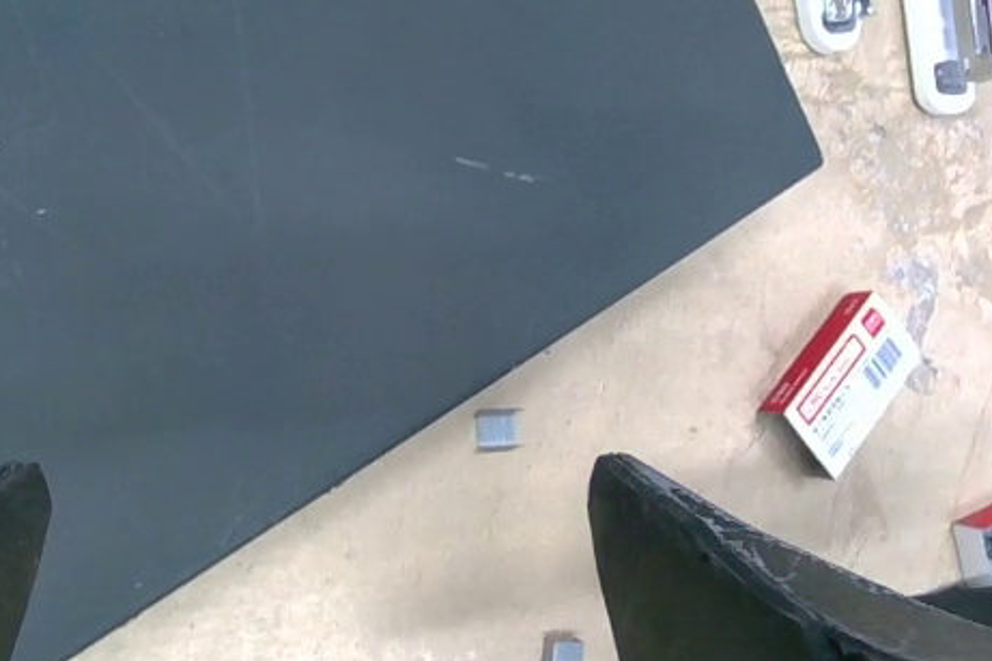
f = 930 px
Query: Is the red-and-white box at <844, 380>'s width under 0.08 meters?
Result: Yes.
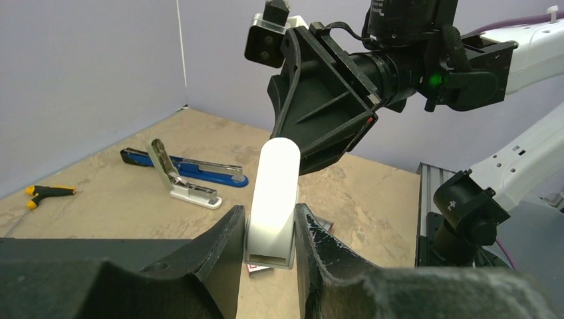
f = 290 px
Query: Is the white casing at <269, 232>'s width under 0.01 meters?
Result: No.
